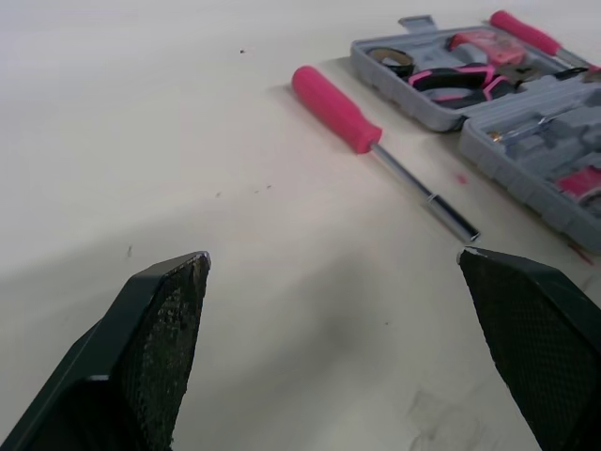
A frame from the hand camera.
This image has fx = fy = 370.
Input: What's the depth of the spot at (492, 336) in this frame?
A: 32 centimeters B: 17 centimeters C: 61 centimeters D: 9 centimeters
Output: D
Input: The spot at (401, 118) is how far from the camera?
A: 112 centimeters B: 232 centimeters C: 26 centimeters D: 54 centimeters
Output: C
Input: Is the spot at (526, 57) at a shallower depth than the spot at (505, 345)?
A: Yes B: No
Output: B
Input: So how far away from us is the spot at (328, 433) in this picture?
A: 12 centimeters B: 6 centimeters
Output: A
